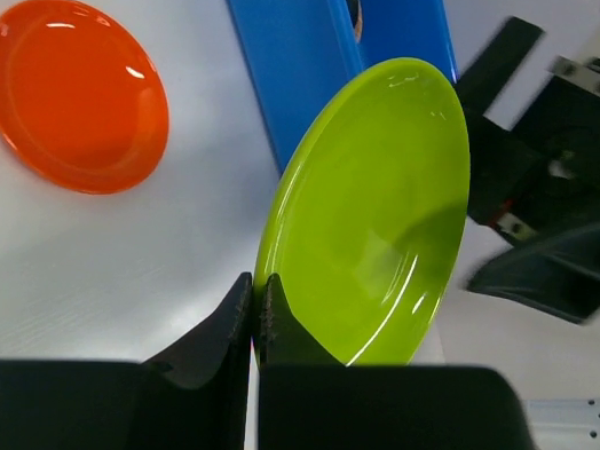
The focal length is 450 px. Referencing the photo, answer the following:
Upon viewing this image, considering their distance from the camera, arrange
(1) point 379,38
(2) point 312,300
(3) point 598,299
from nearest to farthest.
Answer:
(2) point 312,300
(3) point 598,299
(1) point 379,38

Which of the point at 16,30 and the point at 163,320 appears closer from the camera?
the point at 16,30

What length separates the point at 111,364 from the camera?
0.110 feet

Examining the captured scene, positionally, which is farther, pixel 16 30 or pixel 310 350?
pixel 16 30

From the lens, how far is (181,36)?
442mm

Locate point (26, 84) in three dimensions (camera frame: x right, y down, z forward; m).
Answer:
(-0.194, -0.100, 0.308)

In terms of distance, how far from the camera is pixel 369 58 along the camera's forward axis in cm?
75.9

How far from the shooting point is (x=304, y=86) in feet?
1.559

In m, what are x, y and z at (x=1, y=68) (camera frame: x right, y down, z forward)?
(-0.203, -0.107, 0.294)

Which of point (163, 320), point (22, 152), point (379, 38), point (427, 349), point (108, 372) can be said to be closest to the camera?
point (108, 372)

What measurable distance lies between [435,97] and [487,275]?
7.6 cm

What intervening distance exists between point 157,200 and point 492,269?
300mm

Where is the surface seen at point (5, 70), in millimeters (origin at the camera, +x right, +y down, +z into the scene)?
(-202, -106, 296)

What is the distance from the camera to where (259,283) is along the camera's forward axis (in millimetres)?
129

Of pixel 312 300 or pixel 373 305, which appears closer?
pixel 312 300

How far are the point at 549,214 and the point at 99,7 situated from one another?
1.216 ft

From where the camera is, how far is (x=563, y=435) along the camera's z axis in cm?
51.7

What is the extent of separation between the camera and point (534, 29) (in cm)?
23.9

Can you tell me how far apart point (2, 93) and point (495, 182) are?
31.8cm

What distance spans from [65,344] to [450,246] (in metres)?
0.271

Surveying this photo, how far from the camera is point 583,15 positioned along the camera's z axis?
634 mm

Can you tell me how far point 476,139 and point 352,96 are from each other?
0.454 ft

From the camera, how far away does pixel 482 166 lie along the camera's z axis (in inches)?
10.15
